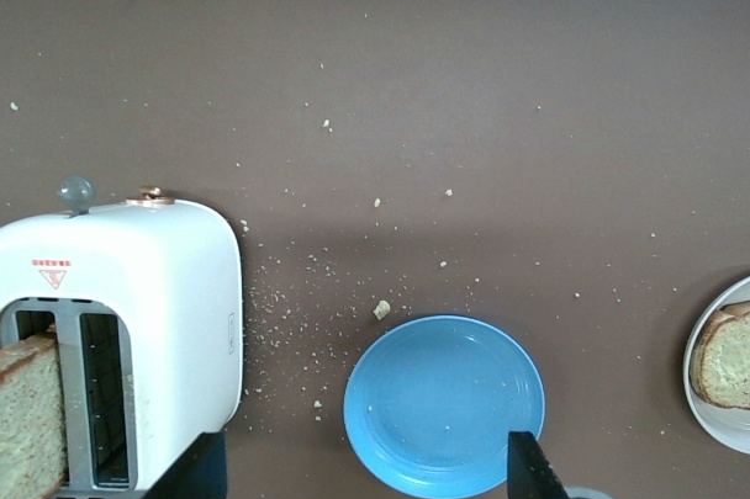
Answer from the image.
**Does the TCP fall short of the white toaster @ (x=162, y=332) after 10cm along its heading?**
Yes

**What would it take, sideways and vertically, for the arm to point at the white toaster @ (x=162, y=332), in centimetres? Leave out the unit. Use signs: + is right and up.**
[-14.8, +0.2]

